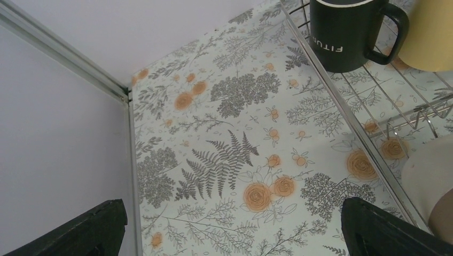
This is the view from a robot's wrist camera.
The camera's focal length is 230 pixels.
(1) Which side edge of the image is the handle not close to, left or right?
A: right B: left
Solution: B
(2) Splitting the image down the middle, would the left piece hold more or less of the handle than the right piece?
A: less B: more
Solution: A
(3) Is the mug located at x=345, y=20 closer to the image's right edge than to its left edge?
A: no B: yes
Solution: B
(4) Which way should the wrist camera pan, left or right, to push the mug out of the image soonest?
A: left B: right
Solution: A
